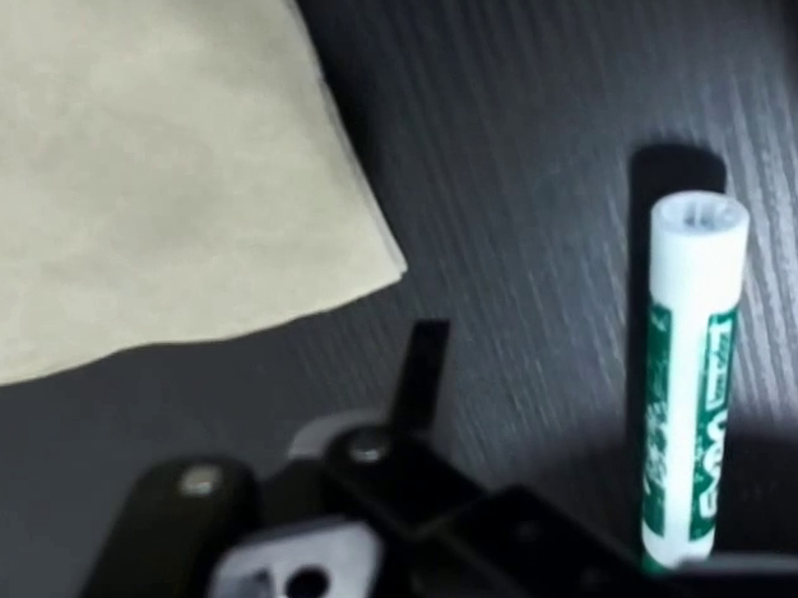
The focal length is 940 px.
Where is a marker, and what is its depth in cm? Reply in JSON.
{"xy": [697, 218], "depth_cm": 18.0}
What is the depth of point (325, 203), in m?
0.181
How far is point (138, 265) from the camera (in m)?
0.189
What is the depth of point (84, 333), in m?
0.199
